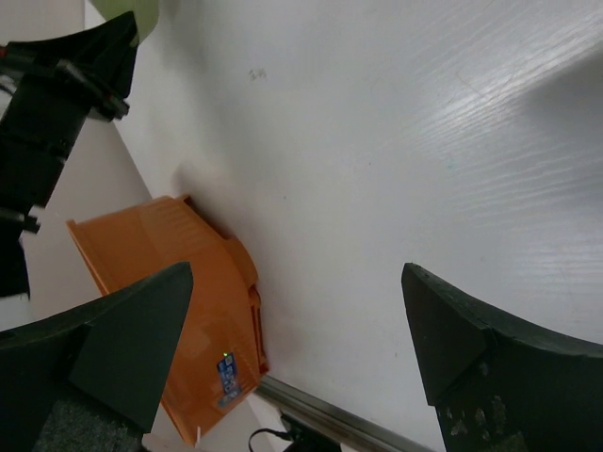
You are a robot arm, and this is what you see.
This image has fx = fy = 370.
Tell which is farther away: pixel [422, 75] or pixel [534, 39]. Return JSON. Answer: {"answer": "pixel [422, 75]"}
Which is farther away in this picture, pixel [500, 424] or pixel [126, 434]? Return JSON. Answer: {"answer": "pixel [126, 434]"}
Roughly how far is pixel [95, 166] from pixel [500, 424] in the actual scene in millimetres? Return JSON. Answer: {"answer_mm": 884}
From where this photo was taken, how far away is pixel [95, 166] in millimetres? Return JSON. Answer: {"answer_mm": 786}
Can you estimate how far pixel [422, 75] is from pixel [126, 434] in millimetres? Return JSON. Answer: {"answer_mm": 202}
